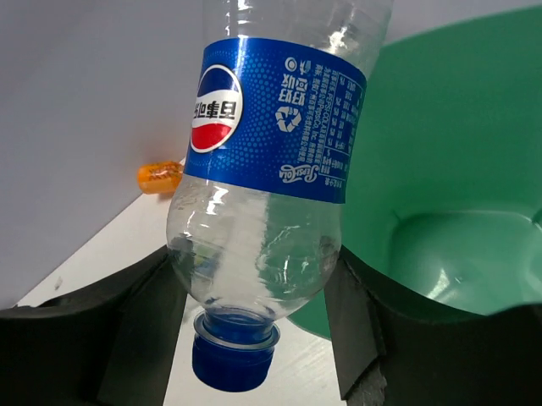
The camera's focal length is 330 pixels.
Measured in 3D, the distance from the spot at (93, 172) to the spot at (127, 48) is 26.2 centimetres.
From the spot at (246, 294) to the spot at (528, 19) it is 23.3 centimetres.
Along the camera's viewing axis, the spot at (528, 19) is 19.7 centimetres out.
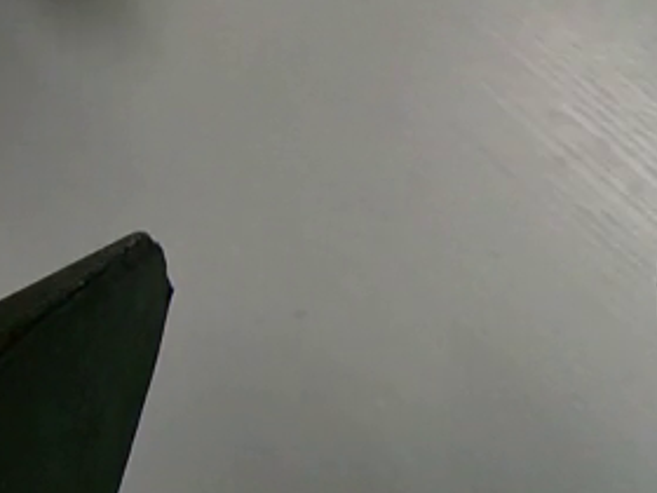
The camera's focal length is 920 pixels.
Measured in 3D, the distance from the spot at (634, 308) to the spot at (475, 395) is 6.1 centimetres.
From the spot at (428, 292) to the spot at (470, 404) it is 4.1 centimetres.
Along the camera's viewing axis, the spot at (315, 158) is 33.8 centimetres out.
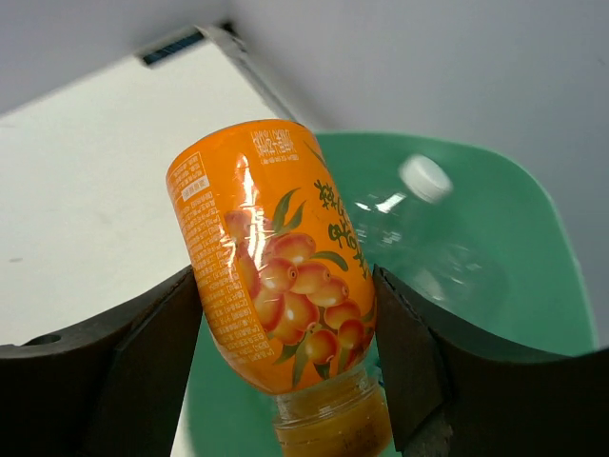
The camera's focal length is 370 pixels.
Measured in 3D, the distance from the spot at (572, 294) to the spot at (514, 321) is 5.0 centimetres.
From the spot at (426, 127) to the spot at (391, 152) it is 17.5 centimetres.
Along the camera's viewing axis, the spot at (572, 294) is 19.9 centimetres out.
